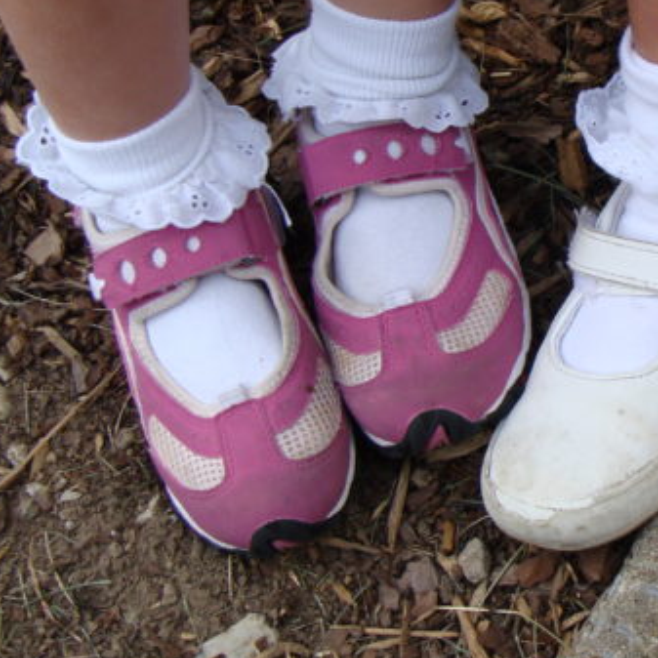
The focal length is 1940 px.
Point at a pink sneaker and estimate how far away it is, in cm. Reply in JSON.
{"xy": [252, 432], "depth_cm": 67.8}
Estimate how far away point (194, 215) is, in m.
0.68
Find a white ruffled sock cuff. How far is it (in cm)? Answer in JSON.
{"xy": [155, 163], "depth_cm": 65.9}
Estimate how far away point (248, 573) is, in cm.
70.7
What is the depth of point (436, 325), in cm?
70.1
